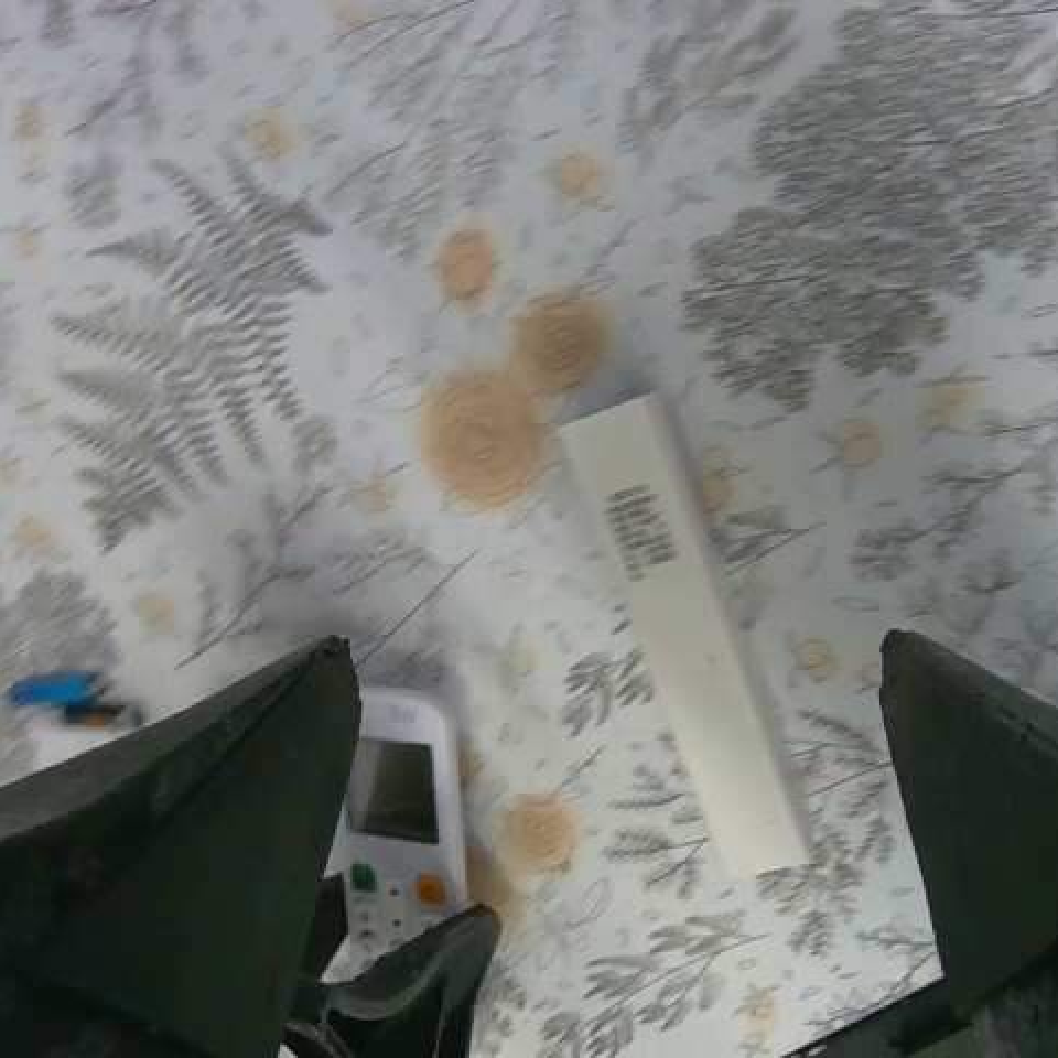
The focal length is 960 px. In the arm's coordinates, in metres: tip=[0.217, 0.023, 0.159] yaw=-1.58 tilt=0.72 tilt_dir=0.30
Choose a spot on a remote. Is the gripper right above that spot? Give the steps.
Remote: pixel (397, 849)
Where the gripper would land: (756, 503)
Gap right in the image ≈ -0.118 m
Gap up in the image ≈ -0.120 m
Image right, in the arm's axes = (cos(yaw), sin(yaw)) = (cos(-1.58), sin(-1.58)) = (-0.009, -1.000)
Image up, in the arm's axes = (-sin(yaw), cos(yaw)) = (1.000, -0.009)
Move = gap right × image right + gap up × image up = -0.118 × (-0.009, -1.000) + (-0.120) × (1.000, -0.009) = (-0.119, 0.119) m
Target = tip + move = (0.217, 0.023) + (-0.119, 0.119) = (0.098, 0.142) m
Distance to move = √((-0.119)² + 0.119²) = 0.168 m
Lined up (within 0.02 m)? 0.168 ≥ 0.02, so no
